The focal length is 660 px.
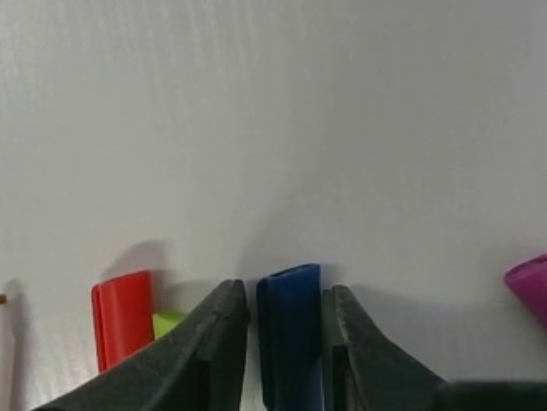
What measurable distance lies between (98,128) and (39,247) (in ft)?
0.100

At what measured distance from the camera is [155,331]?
149 mm

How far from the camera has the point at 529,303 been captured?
14.2 centimetres

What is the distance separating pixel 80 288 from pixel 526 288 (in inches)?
3.96

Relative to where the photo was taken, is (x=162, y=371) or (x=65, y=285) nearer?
(x=162, y=371)

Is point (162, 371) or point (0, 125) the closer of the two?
point (162, 371)

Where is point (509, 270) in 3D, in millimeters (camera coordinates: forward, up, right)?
(148, -15, 54)

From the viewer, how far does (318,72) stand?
145 millimetres

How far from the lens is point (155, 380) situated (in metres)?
0.091

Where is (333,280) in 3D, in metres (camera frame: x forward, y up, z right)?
(0.150, -0.017, 0.014)

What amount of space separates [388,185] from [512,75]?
0.121 feet

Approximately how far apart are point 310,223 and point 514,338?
5.5cm

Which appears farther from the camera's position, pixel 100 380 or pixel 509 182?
pixel 509 182

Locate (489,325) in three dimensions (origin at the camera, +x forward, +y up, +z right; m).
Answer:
(0.150, -0.028, 0.051)

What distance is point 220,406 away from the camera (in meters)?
0.125

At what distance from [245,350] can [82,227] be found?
47mm

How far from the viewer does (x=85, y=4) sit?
0.145m

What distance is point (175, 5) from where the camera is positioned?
0.473ft

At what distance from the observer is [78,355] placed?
0.509ft

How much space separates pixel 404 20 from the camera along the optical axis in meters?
0.143

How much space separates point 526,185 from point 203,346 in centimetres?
8.3
